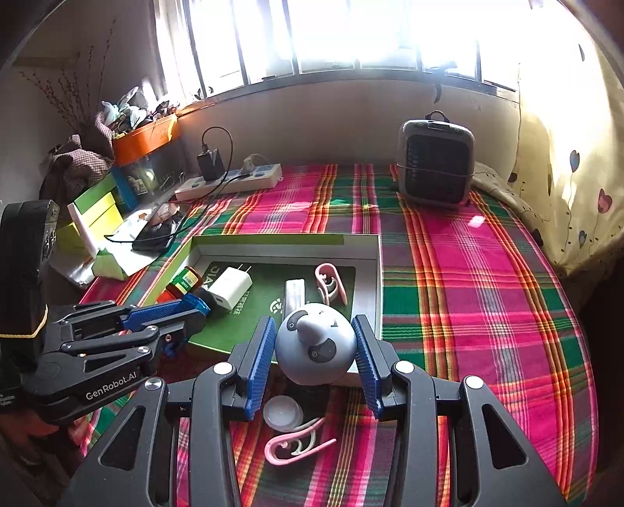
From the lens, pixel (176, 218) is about 0.40 meters away.
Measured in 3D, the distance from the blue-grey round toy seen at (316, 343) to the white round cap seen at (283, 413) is 0.08 meters.
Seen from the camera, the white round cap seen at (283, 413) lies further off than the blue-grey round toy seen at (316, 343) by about 0.04 meters.
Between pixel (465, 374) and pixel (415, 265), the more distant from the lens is pixel (415, 265).
